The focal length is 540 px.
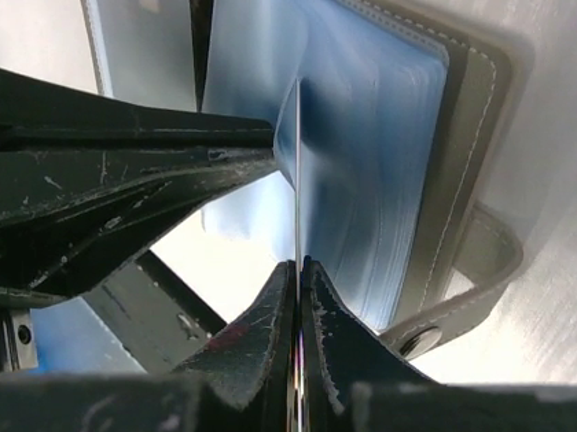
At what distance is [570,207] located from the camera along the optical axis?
0.112 m

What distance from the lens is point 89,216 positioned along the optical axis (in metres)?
0.151

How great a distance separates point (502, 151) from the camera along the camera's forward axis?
0.117 m

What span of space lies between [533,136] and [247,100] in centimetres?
8.1

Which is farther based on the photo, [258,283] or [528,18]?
[258,283]

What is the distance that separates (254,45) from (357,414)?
0.127 meters

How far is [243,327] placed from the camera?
9.8 centimetres

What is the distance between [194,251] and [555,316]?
17.4 centimetres

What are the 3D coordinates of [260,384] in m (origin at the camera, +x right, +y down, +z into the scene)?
(-0.004, 0.022, 0.070)

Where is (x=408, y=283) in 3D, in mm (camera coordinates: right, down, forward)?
(34, 19, 151)

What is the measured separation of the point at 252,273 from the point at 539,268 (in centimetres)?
13.0

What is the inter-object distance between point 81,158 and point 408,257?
0.086 meters

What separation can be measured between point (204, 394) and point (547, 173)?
0.330 feet

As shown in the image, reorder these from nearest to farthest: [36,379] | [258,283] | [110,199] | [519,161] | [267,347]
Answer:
[36,379] < [267,347] < [519,161] < [110,199] < [258,283]

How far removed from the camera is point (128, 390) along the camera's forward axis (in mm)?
34

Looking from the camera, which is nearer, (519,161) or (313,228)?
(519,161)

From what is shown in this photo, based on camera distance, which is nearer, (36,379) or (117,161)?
(36,379)

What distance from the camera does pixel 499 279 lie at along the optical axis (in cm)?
12.6

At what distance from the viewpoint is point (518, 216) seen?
0.400 ft

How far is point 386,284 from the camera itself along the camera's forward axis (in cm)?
15.6

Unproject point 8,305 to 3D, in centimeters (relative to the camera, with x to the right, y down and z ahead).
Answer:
(-7.9, 2.5, 15.6)

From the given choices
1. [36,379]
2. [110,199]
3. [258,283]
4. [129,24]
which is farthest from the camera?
[258,283]

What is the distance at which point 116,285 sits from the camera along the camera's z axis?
369 millimetres
